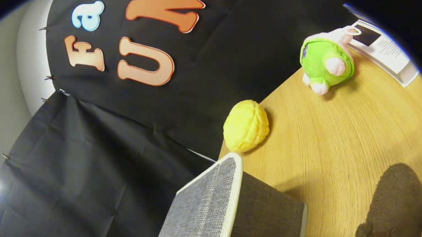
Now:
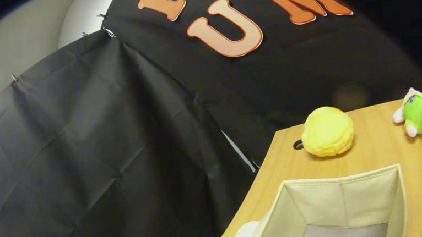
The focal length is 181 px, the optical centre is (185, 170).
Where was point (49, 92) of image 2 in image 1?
[39, 161]
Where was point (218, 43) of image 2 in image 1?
[146, 78]
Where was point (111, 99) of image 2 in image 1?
[87, 154]
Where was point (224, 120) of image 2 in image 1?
[184, 140]
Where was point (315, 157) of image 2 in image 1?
[242, 153]
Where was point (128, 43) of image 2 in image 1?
[82, 98]
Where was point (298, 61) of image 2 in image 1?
[207, 70]
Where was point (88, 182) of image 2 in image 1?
[96, 223]
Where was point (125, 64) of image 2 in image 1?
[87, 120]
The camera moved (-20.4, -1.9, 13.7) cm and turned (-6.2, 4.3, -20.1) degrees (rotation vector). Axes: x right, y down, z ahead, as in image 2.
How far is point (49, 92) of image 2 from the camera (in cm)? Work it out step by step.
Match in image 1: (39, 161)
Lens distortion: too large to triangulate
Depth by eye ≈ 69.6 cm
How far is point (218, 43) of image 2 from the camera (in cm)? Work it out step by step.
Match in image 1: (146, 78)
Lens distortion: too large to triangulate
Depth by eye ≈ 58.1 cm
